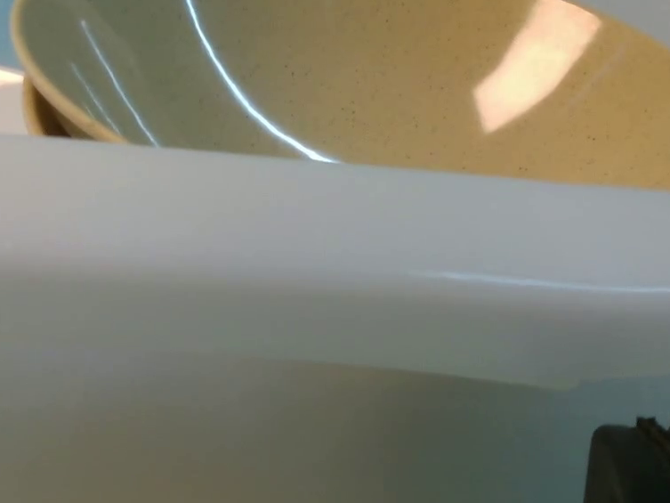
> Which is closer: point (x=613, y=488), the bowl at (x=391, y=67)?
point (x=613, y=488)
> Estimate the true distance between the bowl at (x=391, y=67) and point (x=630, y=124). (Unit: millimetres)
approximately 107 mm
> Distance of the box wall at (x=320, y=307) from the lens, in millimetres?
approximately 117 mm
